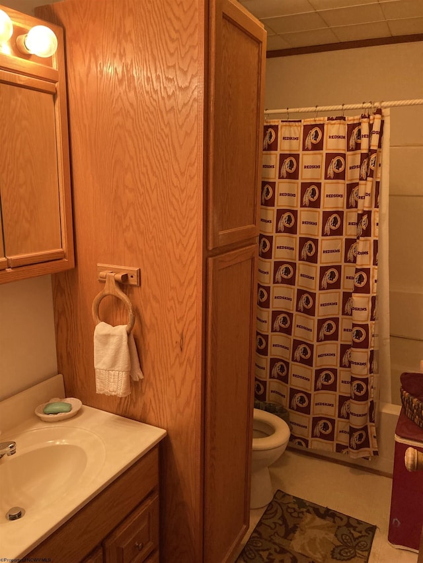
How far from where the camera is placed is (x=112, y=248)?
152cm

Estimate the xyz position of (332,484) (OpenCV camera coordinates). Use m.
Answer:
(0.64, 1.09, 2.45)

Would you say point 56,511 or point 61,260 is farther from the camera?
point 61,260

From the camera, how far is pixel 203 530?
159cm

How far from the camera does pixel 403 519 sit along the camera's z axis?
6.61ft

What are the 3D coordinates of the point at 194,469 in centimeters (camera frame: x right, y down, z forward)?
(-6, 63, 152)

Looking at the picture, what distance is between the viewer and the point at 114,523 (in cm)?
133

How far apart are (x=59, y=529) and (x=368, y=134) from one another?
2063 millimetres

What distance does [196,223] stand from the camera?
4.46ft

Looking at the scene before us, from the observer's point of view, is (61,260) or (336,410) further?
(336,410)

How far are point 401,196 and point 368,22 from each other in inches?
39.9

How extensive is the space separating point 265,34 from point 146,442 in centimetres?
145

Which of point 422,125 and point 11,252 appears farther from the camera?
point 422,125

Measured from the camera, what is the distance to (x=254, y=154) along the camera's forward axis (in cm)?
165

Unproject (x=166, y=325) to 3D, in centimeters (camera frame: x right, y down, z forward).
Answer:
(-14, 14, 147)

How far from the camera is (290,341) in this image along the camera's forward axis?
261cm

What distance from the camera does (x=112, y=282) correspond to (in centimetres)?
149

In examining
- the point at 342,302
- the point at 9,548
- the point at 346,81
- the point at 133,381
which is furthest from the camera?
the point at 346,81

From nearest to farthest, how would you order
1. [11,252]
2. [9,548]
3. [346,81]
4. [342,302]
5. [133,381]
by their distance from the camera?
[9,548] → [11,252] → [133,381] → [342,302] → [346,81]

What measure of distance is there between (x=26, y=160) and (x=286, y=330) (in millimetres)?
1709

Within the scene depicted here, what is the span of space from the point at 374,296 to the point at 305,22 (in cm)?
157

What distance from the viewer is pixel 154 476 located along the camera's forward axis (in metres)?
1.51

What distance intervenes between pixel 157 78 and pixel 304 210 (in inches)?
50.9
